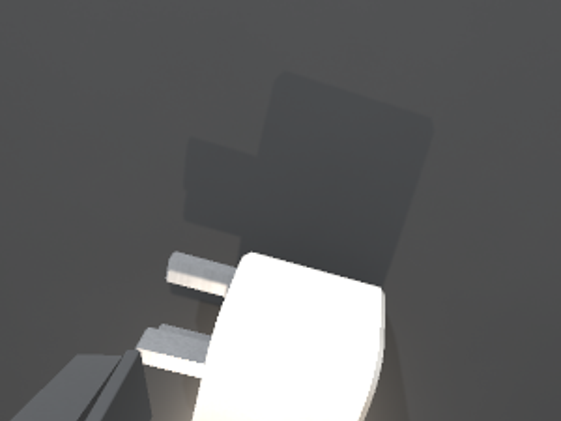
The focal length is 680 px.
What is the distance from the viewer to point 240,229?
0.570 ft

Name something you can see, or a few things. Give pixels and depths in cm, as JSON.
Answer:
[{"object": "plug", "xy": [277, 358], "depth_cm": 14.2}]

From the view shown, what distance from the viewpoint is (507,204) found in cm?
16.0

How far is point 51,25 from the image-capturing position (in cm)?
16.0

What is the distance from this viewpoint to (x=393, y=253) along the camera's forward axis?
170 mm

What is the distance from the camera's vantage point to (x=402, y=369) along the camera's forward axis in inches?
7.28

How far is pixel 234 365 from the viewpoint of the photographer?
142 mm

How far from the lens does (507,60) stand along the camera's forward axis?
0.146m
